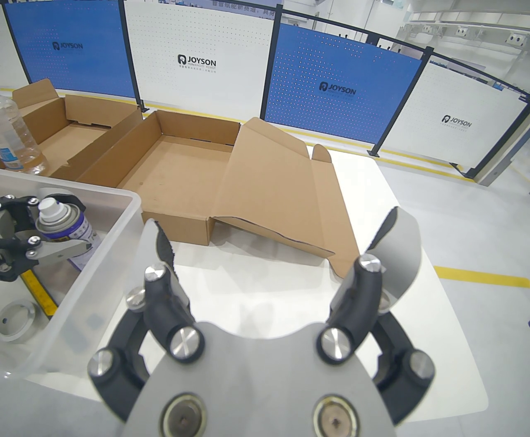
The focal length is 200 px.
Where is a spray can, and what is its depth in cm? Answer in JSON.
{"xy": [61, 222], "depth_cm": 19.7}
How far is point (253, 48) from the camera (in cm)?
187.6
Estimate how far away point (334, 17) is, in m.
2.172
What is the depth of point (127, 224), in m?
0.218
